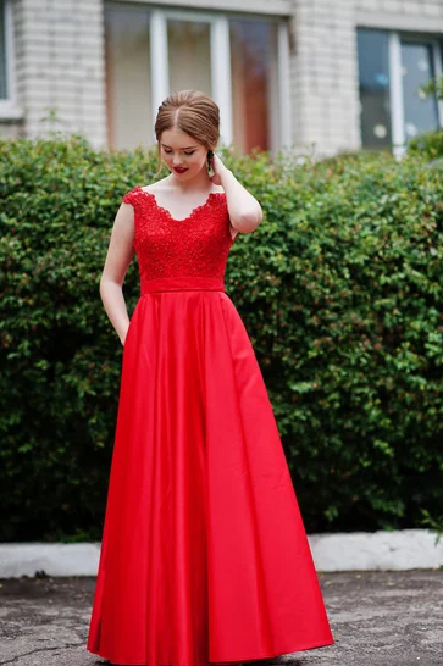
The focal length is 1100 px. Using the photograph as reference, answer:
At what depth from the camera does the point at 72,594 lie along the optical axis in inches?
221

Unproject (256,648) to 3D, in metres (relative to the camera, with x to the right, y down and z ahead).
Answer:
(0.12, 1.11, 3.87)

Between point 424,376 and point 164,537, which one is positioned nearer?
point 164,537

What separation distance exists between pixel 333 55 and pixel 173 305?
27.4 ft

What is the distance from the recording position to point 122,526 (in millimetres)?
4058

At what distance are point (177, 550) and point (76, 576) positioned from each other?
2.36 meters

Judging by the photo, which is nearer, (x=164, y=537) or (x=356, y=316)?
(x=164, y=537)

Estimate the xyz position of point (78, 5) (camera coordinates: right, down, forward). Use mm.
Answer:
(-1369, -3141, 10557)

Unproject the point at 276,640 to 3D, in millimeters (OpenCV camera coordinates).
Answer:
(197, 1105, 3931)

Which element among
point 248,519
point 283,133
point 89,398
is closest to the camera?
point 248,519

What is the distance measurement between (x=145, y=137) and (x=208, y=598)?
7.81 metres

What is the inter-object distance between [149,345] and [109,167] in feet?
7.12

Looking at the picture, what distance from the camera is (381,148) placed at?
12.3m

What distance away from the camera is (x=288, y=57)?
38.9ft

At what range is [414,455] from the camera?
6381mm

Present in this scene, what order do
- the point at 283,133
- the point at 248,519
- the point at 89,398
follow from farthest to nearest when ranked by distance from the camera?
the point at 283,133 > the point at 89,398 > the point at 248,519

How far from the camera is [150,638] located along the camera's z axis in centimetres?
392

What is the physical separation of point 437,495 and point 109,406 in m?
2.03

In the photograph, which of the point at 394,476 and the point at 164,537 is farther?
the point at 394,476

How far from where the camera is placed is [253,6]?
11.5 m

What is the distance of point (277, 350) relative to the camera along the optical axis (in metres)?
5.96

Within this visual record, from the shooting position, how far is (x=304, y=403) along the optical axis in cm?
610

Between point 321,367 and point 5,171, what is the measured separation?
202 centimetres
